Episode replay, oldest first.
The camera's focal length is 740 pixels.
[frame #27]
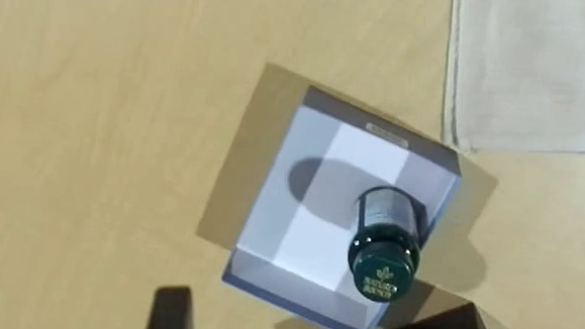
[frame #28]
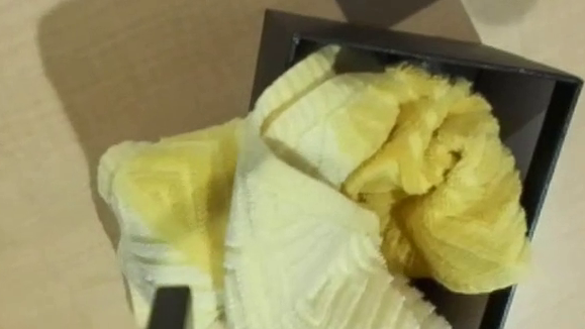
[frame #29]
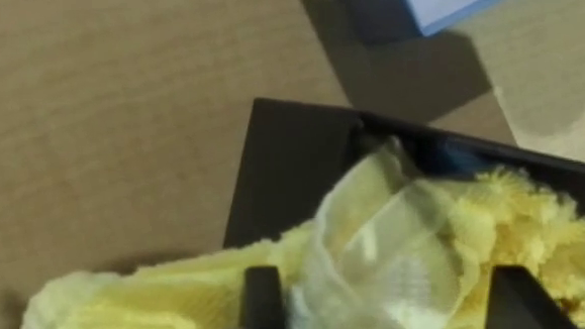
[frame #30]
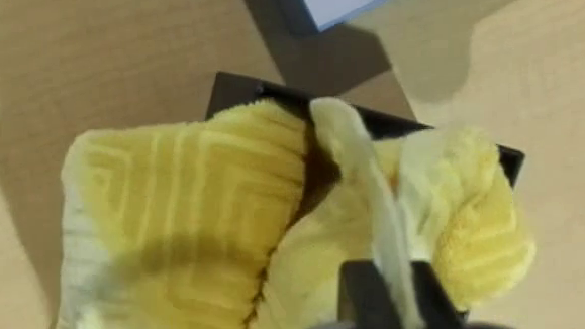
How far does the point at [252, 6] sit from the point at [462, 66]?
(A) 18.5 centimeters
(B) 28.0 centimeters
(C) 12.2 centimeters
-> C
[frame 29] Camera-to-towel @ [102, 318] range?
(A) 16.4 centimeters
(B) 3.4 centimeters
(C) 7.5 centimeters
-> A
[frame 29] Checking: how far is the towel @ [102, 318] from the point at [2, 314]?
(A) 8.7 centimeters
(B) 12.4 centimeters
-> B
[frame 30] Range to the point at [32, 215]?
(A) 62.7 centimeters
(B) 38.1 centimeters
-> B
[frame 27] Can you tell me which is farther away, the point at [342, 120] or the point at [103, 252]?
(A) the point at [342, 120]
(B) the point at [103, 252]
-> B
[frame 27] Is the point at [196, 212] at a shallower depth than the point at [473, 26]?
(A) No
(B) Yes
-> A
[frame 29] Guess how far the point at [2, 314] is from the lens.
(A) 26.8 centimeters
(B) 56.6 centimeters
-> A
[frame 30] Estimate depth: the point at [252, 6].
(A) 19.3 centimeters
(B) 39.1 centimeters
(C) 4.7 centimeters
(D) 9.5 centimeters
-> B
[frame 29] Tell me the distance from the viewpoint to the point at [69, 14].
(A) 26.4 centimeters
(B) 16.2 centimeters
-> A
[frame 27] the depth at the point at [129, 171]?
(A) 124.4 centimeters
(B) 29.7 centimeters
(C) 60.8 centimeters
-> C
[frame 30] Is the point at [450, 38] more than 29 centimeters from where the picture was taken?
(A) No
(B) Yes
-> B
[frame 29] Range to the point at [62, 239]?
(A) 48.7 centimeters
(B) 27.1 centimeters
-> B
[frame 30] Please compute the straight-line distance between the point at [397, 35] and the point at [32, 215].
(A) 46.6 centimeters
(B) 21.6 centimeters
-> B
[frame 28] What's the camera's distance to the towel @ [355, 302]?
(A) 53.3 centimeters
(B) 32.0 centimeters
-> B
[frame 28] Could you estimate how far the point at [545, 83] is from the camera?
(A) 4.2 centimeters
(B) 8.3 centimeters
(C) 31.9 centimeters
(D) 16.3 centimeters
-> C
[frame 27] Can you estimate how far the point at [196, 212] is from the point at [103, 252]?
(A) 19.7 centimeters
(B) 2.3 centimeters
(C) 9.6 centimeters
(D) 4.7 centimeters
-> C
